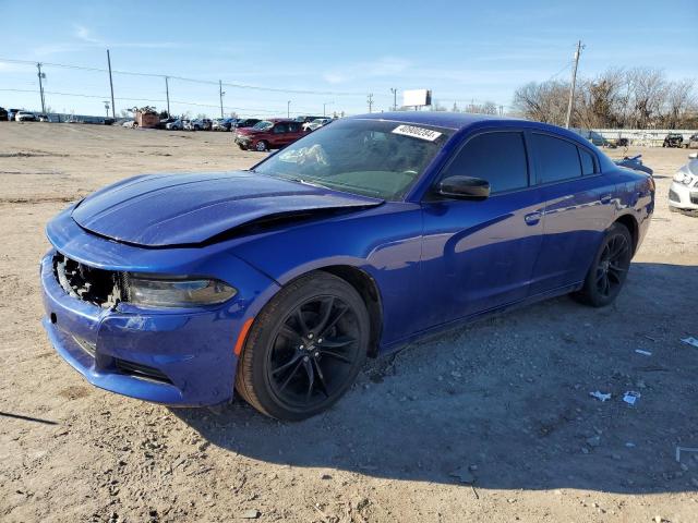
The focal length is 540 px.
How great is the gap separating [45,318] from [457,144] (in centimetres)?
270

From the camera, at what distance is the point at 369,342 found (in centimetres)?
319

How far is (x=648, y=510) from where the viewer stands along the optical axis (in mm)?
2406

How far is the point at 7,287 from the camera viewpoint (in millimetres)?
4629

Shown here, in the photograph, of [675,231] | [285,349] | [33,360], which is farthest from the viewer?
[675,231]

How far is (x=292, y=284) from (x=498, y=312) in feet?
6.09

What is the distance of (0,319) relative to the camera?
3947 millimetres

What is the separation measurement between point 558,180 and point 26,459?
3.94m

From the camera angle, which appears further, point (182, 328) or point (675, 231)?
point (675, 231)

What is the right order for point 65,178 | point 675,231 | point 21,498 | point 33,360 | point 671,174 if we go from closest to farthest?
point 21,498 < point 33,360 < point 675,231 < point 65,178 < point 671,174

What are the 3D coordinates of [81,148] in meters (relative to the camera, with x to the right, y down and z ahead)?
(-12.42, -5.24, 24.89)

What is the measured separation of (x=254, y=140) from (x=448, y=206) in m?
26.6

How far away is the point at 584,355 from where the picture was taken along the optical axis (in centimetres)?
397

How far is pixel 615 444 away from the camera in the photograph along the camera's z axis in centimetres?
290

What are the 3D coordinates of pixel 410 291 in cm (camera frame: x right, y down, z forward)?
(36, 18, 314)

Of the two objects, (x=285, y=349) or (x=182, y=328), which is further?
(x=285, y=349)

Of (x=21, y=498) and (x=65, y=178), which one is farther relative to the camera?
(x=65, y=178)

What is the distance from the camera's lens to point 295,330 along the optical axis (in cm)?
277

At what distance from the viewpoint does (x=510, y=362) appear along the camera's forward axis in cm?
377

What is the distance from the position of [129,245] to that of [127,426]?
963mm

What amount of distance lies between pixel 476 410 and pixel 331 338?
3.19 ft

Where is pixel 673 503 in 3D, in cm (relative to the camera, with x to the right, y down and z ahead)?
(148, 111, 245)

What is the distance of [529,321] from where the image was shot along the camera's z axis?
4.53 meters
